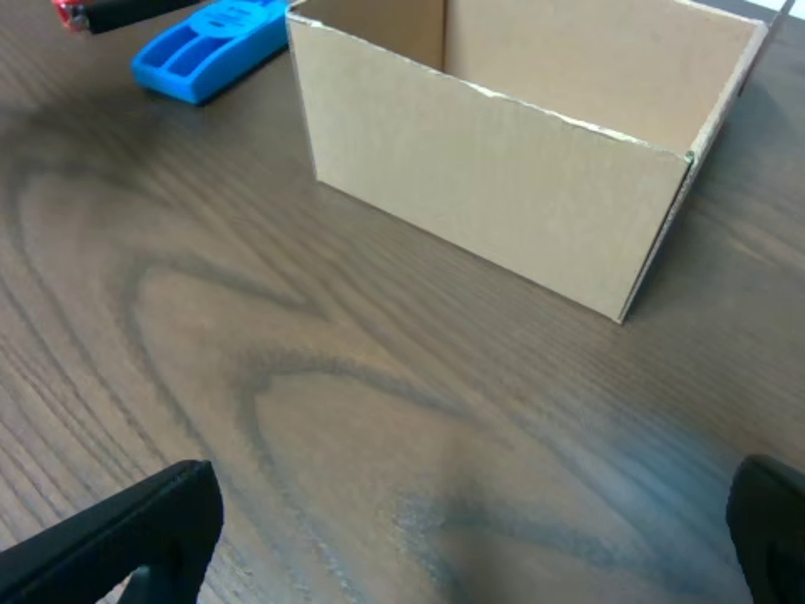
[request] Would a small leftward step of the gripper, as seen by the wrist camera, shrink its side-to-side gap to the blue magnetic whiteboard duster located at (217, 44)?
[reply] yes
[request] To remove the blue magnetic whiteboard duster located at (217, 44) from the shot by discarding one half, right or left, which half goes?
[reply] left
